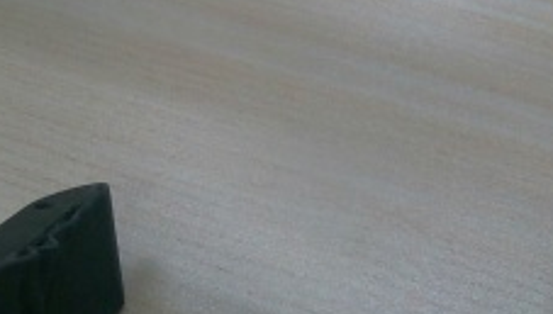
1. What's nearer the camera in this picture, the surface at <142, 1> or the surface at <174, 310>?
The surface at <174, 310>
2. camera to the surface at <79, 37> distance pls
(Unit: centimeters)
About 13.4 cm
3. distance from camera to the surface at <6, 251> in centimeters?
About 6.5 cm
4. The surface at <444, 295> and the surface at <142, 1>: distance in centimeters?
About 10.1 cm
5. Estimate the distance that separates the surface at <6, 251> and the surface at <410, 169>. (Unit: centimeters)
About 7.6 cm
